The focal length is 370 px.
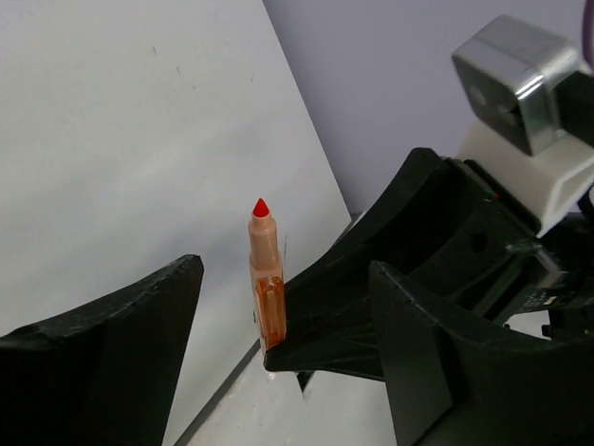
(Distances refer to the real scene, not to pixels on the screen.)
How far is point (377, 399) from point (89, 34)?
2.554 feet

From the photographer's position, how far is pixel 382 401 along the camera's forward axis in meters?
0.780

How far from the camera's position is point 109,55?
41.6 centimetres

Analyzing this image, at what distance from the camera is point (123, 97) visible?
42.2 cm

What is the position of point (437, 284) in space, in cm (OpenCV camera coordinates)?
(5.9, 2.6, 15.6)

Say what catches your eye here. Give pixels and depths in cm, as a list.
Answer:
- marker [266, 278]: 15.7 cm

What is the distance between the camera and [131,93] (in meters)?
0.430

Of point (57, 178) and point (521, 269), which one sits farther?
point (57, 178)

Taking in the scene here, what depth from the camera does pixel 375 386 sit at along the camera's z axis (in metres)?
0.766

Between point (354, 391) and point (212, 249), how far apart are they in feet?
1.368

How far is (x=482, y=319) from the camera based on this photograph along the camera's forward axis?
0.285 feet

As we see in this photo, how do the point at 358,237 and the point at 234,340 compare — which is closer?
the point at 358,237

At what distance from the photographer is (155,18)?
475mm

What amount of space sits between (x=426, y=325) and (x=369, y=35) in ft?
2.219

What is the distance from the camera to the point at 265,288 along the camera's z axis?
6.21 inches

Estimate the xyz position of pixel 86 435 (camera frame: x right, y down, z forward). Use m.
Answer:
(-0.044, 0.044, 0.077)

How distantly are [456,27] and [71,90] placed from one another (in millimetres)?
554

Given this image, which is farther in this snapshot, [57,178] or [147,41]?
[147,41]
